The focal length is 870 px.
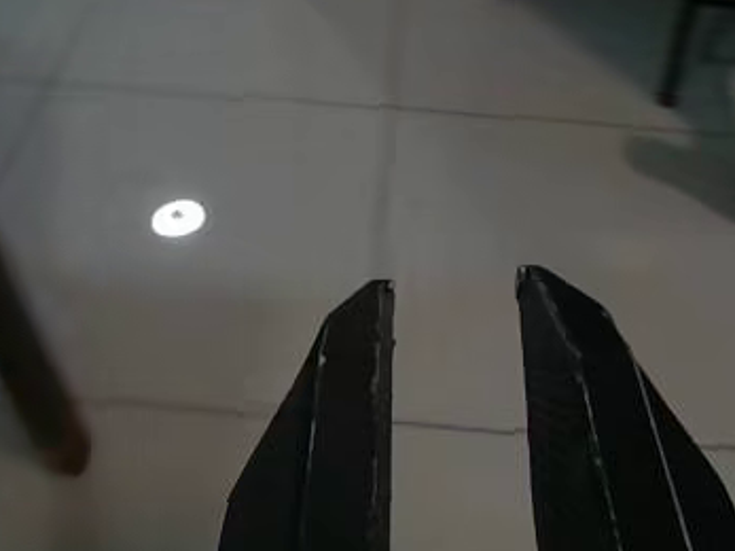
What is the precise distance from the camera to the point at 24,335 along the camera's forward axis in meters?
0.751

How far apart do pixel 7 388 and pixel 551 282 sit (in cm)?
77.2

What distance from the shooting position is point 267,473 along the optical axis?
0.082 m

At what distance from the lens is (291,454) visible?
83 mm

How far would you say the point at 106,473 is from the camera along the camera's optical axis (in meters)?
0.886

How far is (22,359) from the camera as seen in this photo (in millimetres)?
764

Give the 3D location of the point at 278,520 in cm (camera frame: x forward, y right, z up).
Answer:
(7.6, -0.8, -2.1)

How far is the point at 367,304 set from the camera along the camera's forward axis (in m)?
0.100

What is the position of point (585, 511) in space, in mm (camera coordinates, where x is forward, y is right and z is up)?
(76, 19, -20)

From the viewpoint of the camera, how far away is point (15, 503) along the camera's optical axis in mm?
873

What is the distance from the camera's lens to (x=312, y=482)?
3.04 inches

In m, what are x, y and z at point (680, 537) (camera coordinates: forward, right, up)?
(0.071, 0.025, -0.021)

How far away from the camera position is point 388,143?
45.76 inches
